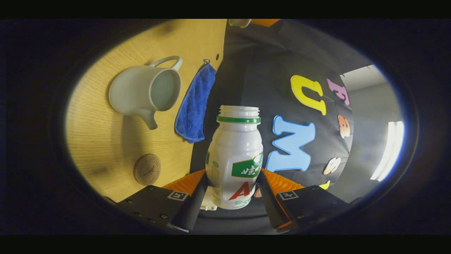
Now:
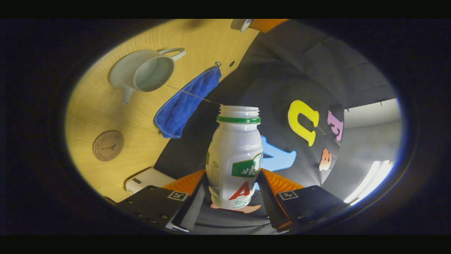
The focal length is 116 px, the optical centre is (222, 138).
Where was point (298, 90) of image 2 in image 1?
[290, 66]
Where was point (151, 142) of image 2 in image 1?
[181, 151]
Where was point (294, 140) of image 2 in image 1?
[308, 113]
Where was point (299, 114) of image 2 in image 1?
[302, 87]
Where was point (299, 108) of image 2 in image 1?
[299, 81]
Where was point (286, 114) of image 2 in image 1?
[291, 90]
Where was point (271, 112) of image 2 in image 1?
[275, 91]
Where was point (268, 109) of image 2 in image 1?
[272, 89]
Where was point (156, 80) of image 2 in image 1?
[169, 95]
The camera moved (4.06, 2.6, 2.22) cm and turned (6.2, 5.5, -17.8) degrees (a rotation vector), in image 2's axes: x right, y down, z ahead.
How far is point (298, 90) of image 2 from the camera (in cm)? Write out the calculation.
In image 1: (290, 66)
Lens distortion: too large to triangulate
Depth ~ 58.6 cm
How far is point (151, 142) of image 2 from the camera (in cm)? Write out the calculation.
In image 1: (181, 151)
Lens distortion: too large to triangulate
Depth ~ 35.6 cm
